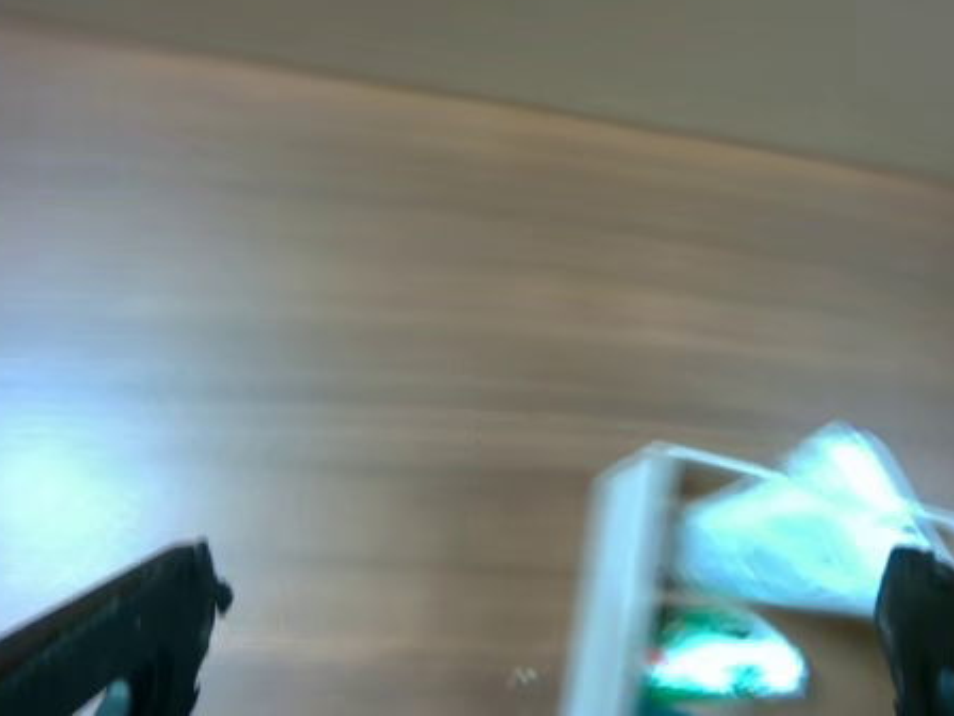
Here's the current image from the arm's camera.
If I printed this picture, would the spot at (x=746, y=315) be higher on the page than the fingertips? yes
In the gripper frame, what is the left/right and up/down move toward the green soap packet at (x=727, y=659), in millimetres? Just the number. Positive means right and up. (94, -241)
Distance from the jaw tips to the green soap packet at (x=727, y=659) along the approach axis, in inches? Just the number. 7.1
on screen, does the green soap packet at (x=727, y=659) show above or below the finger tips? below
